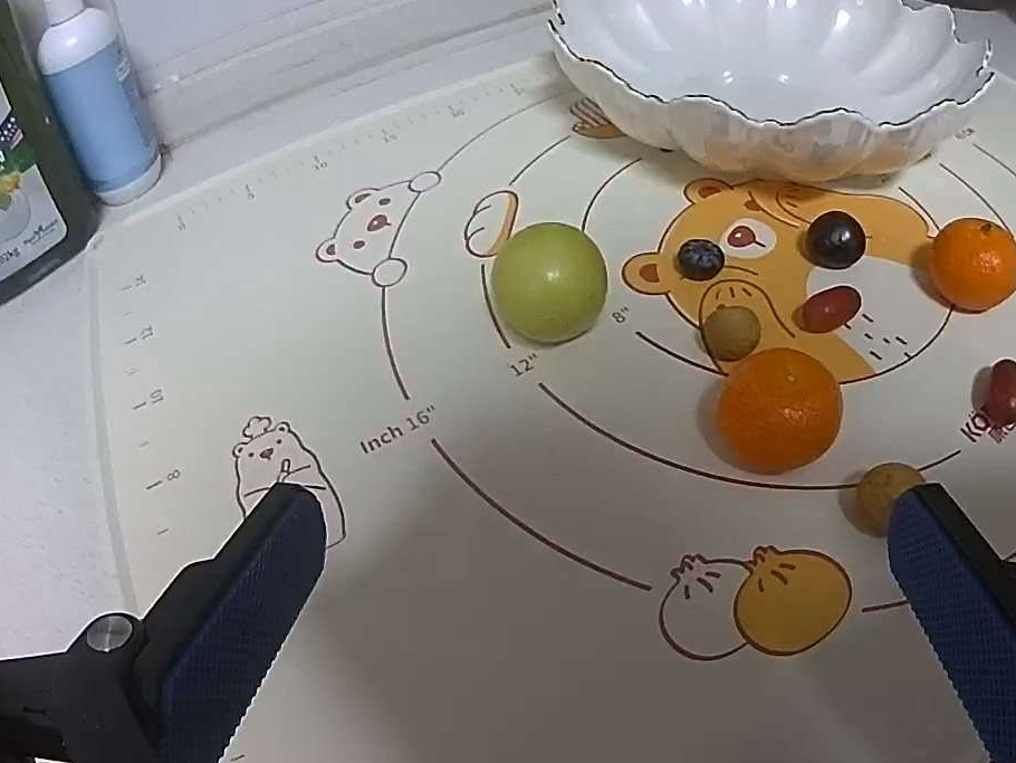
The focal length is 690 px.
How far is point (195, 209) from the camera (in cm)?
37.7
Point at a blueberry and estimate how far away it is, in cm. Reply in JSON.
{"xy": [701, 258], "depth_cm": 31.4}
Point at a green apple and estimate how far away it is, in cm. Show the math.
Pixel: (548, 280)
Endpoints: (547, 222), (547, 344)
Size in the image = 344 − 222 = 122 px
Real size ≈ 4.9 cm
Distance from the camera = focal length × real size / size in the image = 690 × 4.9 / 122 = 27.7 cm
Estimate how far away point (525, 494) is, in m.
0.241
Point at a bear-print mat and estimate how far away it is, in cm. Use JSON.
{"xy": [504, 708], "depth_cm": 18.4}
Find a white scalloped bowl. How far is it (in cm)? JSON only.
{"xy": [772, 60], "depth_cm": 48.1}
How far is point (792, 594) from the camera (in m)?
0.209
